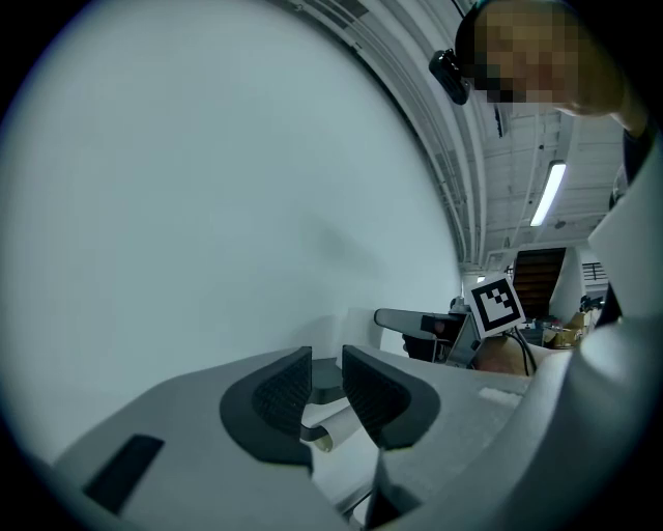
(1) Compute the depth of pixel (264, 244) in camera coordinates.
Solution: The depth is 20.8 cm.
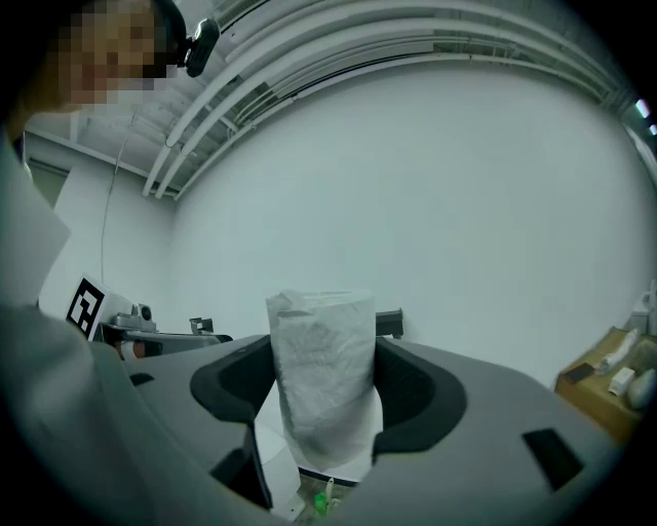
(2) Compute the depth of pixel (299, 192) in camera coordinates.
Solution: The depth is 76.0 cm.
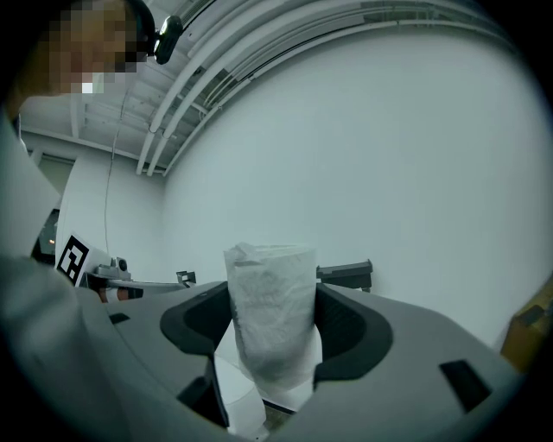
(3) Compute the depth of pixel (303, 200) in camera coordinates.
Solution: The depth is 53.4 cm.
